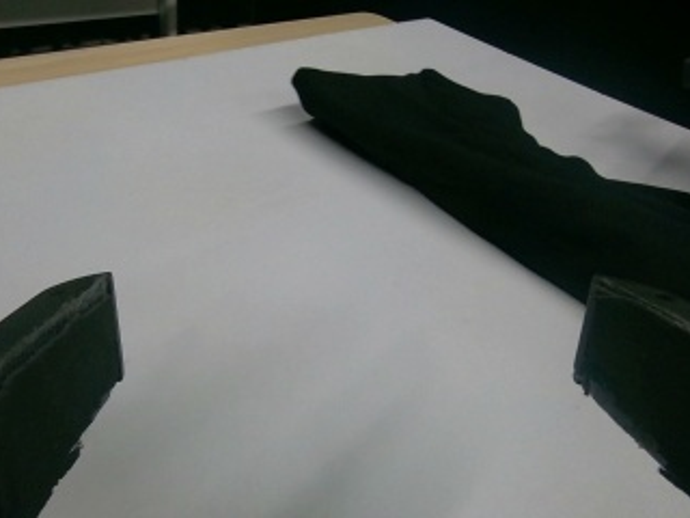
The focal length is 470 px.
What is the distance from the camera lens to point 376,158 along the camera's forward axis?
341 mm

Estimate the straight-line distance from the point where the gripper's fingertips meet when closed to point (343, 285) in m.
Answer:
0.13

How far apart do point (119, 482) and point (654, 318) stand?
0.529 feet

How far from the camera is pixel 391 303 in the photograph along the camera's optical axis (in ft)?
0.80

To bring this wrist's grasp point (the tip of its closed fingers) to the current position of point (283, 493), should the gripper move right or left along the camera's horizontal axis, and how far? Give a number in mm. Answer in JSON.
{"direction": "left", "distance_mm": 22}

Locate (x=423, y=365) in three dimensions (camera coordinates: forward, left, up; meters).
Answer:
(0.221, -0.036, -0.050)

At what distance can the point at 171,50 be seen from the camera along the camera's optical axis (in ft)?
1.52

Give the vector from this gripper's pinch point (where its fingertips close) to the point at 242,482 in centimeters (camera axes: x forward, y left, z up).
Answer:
(4.9, 3.7, -7.2)

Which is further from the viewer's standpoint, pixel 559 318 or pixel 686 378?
pixel 559 318

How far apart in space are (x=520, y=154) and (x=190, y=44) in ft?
1.15

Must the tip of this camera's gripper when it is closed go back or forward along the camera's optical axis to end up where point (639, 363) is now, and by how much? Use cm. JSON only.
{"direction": "back", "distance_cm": 3.3}

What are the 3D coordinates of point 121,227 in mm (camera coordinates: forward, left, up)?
(239, 119, 17)

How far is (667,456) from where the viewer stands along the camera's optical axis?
7.7 cm

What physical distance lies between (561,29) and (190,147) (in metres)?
0.52

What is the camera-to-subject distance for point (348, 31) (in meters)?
0.55

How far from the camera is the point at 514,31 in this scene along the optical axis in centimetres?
63.9

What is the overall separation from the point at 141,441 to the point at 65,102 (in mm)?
263

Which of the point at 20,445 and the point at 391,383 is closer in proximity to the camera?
the point at 20,445

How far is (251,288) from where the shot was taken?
230mm

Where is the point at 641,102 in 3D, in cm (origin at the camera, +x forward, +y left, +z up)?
(58.8, -35.3, 18.7)

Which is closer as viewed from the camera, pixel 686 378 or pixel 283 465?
pixel 686 378

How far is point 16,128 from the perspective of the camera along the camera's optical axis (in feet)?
0.92

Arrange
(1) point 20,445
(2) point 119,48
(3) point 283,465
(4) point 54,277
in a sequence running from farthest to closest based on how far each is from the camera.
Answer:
(2) point 119,48 → (4) point 54,277 → (3) point 283,465 → (1) point 20,445

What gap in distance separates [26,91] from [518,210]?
34.3 centimetres

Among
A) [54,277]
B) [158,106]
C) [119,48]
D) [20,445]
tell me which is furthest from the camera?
[119,48]

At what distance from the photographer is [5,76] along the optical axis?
1.184ft

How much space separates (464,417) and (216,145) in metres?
0.23
